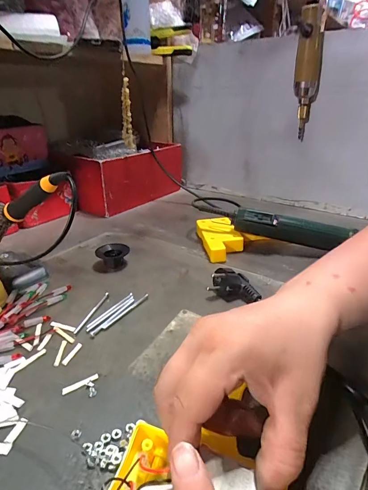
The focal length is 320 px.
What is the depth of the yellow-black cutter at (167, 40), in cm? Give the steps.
Edge pixels: (151, 47), (192, 47)
True size across the view ~ 9.0 cm
Size in pixels = 192 - 151 = 41 px
Depth = focal length * true size / size in pixels = 320 * 9.0 / 41 = 70.2 cm
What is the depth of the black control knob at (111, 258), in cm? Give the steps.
Edge pixels: (94, 252), (129, 251)
True size across the view ~ 5.1 cm
Size in pixels = sqrt((129 - 94)**2 + (252 - 251)**2) = 35 px
Depth = focal length * true size / size in pixels = 320 * 5.1 / 35 = 46.6 cm
